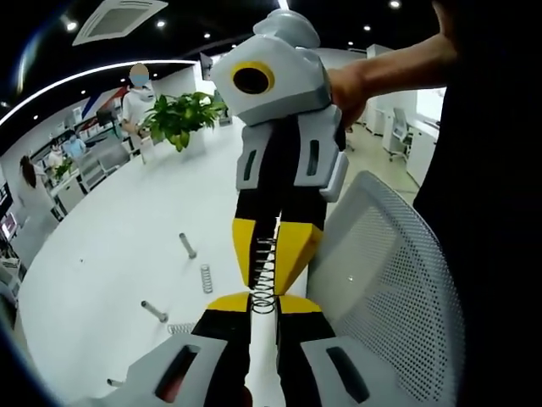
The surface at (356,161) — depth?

246.7 cm

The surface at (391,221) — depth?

17.3 cm

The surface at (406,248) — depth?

14.4 cm

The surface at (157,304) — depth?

23.4 cm

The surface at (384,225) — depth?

18.4 cm

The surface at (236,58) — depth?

7.8 cm

